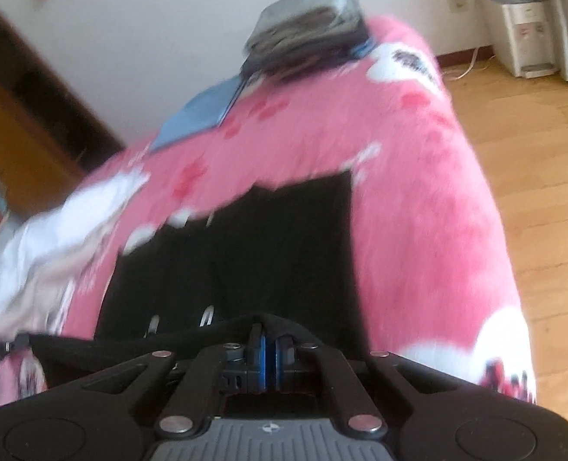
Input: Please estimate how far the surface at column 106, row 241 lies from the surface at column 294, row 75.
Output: 22.9 in
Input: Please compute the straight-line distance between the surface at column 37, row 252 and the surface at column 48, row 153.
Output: roughly 85.3 in
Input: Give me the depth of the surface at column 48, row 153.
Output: 81.8 in from the camera.
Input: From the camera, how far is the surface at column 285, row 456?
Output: I'd say 1.8 in.
